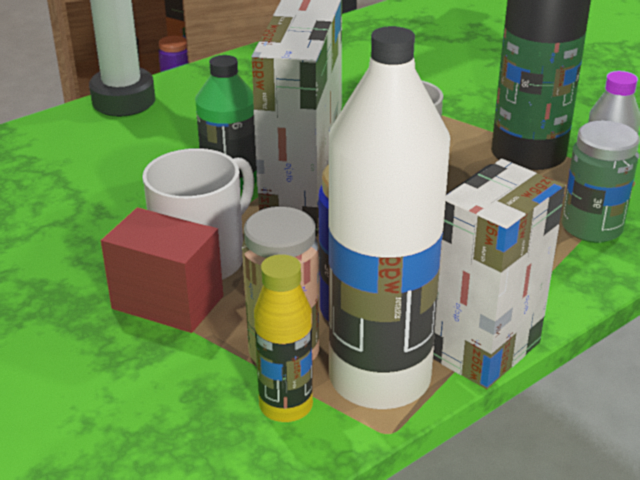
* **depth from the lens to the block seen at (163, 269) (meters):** 0.88
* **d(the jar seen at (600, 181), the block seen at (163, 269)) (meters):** 0.43
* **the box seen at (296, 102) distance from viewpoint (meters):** 0.94
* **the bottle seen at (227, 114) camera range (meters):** 1.05
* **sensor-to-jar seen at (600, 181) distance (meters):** 0.97
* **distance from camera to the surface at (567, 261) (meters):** 0.99
